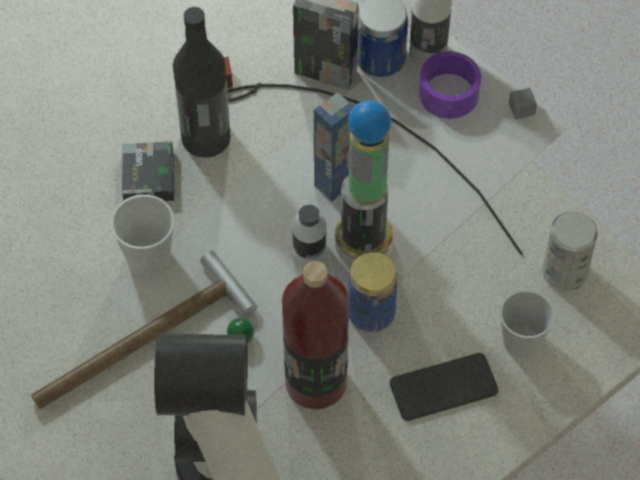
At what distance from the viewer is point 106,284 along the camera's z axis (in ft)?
8.786

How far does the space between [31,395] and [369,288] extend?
493 millimetres

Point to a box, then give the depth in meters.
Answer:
[331,145], 2.617 meters

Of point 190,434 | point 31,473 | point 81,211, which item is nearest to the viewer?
point 190,434

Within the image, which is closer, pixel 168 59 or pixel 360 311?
pixel 360 311

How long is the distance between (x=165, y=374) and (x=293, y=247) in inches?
24.26

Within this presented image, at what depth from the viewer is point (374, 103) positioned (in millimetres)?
2421

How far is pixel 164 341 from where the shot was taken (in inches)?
83.70

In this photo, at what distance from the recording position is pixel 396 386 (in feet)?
8.476

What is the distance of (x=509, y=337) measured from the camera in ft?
8.417

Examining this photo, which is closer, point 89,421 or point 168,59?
point 89,421

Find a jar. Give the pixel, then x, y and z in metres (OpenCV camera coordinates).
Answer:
[372, 292], at (0.072, 0.072, 2.536)

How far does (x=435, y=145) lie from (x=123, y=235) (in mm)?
499

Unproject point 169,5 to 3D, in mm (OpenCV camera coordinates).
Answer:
(-240, -374, 2940)

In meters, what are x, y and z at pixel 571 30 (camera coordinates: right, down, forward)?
(0.520, -0.433, 3.807)

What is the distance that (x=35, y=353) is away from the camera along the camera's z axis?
8.597ft

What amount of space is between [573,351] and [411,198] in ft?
1.117

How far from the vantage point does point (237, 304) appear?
2636 millimetres

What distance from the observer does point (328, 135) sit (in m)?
2.604
